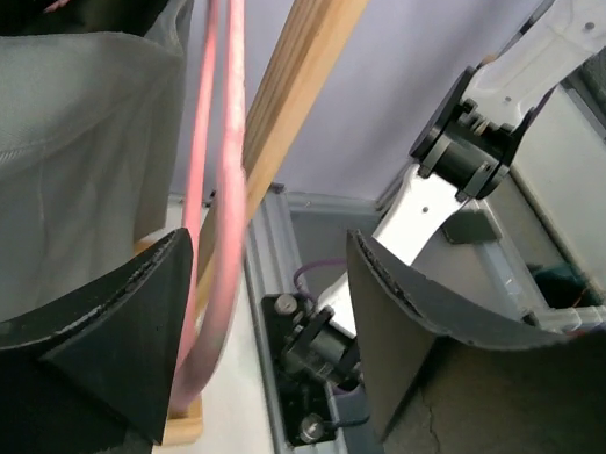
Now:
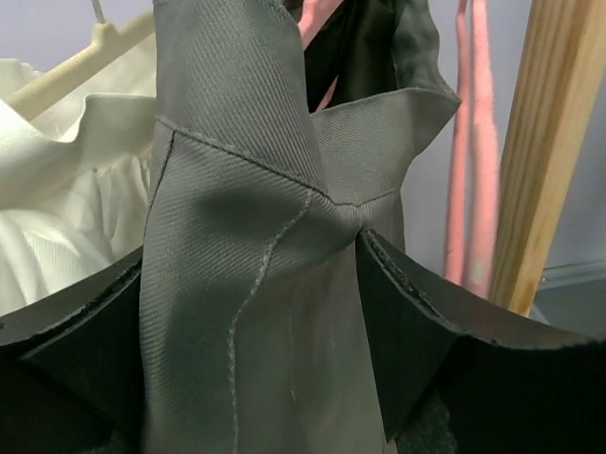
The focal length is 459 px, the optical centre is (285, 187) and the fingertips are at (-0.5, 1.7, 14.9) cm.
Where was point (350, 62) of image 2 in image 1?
out of view
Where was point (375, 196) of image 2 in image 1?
[3, 150]
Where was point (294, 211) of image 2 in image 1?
out of view
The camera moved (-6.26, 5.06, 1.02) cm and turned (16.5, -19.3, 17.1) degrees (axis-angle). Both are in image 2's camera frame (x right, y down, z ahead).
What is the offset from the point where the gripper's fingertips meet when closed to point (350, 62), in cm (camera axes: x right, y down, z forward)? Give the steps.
Same point in image 1: out of view, so can't triangulate
Depth by eye ≈ 24.2 cm
Right of the camera = (x - centre x) × depth / focal length = (350 - 285) × 24.2 / 459 = 3.4 cm
Down from the camera = (y - centre y) × depth / focal length = (62 - 187) × 24.2 / 459 = -6.6 cm
Offset = (right, down, depth) - fingertips = (3.4, -6.6, 24.2) - (-0.5, 1.7, 14.9) = (3.9, -8.3, 9.3) cm
Would closing now pinch that exact spot? no
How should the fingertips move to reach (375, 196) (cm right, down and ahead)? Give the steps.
Same point in image 1: (3, 150)
Lens distortion: small
Without the rotation = (3, 150) rotated by (-16.5, 19.3, -17.1) degrees = (198, 335)
Disparity in x = 198 - 375 = -177 px
Pixels from centre = 198 - 285 = -87 px
Depth = (focal length × move right - pixels from centre × move ahead) / disparity = (459 × (-6.26) - (-87) × 1.02) / (-177) = (-2873.34 - (-88.74)) / (-177) = -2784.6 / (-177) = 15.7 cm
Right of the camera = (x - centre x) × depth / focal length = (375 - 285) × 15.7 / 459 = 3.1 cm
Down from the camera = (y - centre y) × depth / focal length = (196 - 187) × 15.7 / 459 = 0.3 cm
Offset = (right, down, depth) - fingertips = (3.1, 0.3, 15.7) - (-0.5, 1.7, 14.9) = (3.6, -1.4, 0.8) cm
Would closing now pinch that exact spot? no
